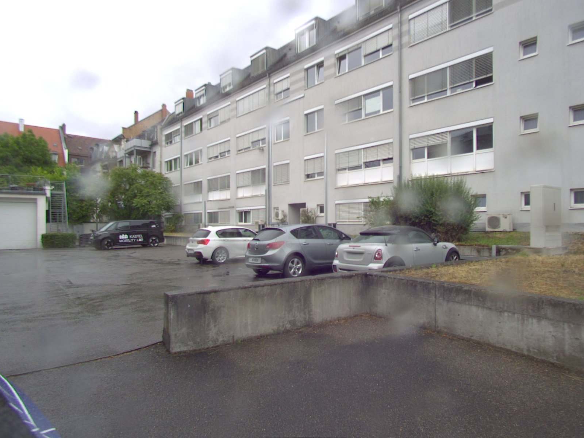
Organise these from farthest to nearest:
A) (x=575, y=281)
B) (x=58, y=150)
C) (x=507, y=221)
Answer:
1. (x=58, y=150)
2. (x=507, y=221)
3. (x=575, y=281)

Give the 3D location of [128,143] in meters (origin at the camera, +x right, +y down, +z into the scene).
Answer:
(-23.19, -10.40, 52.69)

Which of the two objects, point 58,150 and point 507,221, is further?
point 58,150

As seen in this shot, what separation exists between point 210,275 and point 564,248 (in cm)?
1120

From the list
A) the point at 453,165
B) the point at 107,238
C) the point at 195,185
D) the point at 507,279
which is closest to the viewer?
the point at 507,279

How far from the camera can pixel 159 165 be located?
44.1 meters

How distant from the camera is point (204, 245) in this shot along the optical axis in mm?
13854

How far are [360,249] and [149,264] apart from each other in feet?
31.7

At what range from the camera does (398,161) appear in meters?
19.2

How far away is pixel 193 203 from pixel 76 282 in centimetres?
2839

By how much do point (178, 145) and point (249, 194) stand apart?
14869mm

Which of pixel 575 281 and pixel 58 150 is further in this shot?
pixel 58 150

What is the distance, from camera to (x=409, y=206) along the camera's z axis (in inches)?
510

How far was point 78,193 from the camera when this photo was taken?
38562 mm

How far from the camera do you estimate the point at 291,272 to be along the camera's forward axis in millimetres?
9673

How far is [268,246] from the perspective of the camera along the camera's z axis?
976 centimetres

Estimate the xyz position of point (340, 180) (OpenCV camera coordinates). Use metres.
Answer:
(3.01, -2.30, 22.47)

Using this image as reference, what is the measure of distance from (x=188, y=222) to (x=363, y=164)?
23.4m

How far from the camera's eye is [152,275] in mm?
11359

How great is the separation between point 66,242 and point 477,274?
28370 millimetres

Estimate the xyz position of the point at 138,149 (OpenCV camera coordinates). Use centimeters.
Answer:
(-1858, -823, 4494)

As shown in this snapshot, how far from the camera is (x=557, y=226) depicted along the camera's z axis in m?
9.25

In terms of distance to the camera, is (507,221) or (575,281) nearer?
(575,281)
